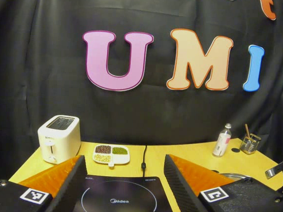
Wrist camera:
Input: Nearer to camera: the white toaster located at <59, 138>, or the spot at <145, 190>?
Output: the spot at <145, 190>
Input: Depth check: which is nearer the camera, the spot at <170, 118> or the spot at <171, 33>?
Output: the spot at <171, 33>
Input: How far does the spot at <91, 45> lie from the point of view of this shot? Roughly is fine.
Output: 0.59 m
Input: Estimate how far from the lens the spot at <220, 136> is. Roughly is fine.
Output: 0.66 m
Input: How far does the spot at <9, 96> lie from the point of view of this shot? Roughly is fine.
Output: 0.53 m
Input: Can you tell how far the spot at <92, 147> is from the camera? Roughly is fine.
Output: 0.69 m
